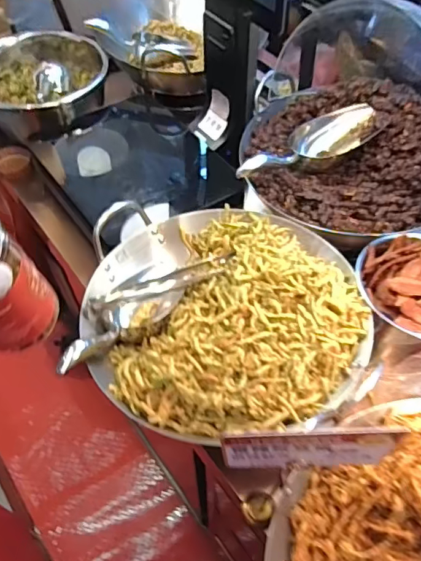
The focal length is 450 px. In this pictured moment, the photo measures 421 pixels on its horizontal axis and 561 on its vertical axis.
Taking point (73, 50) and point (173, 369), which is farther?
point (73, 50)

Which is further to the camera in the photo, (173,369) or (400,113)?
(400,113)

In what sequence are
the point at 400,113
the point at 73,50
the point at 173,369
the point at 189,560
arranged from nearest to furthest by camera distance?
the point at 173,369 < the point at 400,113 < the point at 73,50 < the point at 189,560

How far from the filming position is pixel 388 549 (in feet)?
1.28

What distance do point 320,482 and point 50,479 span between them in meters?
1.16

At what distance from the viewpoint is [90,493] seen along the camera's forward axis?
52.64 inches

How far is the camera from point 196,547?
1.16 meters

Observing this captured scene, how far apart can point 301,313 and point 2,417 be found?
158.1 centimetres

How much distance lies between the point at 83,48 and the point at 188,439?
831 mm

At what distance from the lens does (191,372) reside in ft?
1.71

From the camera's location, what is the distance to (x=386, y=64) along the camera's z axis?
6.644 feet

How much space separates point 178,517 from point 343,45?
1.95 m

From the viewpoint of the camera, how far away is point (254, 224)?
2.286ft

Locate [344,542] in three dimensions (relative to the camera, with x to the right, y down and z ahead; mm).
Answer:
(136, 265, 402)

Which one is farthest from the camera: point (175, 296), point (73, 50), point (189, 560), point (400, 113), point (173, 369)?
point (189, 560)

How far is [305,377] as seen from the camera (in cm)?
54.1

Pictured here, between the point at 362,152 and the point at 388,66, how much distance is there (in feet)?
4.81

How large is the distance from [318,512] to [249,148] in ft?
2.01

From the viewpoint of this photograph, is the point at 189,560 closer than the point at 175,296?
No

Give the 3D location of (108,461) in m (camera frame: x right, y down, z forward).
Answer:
(-0.345, 0.619, 1.421)

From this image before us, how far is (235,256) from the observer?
0.68m

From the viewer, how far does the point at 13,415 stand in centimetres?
171.2

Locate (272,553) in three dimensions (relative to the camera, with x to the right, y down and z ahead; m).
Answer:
(0.061, 0.268, 0.388)
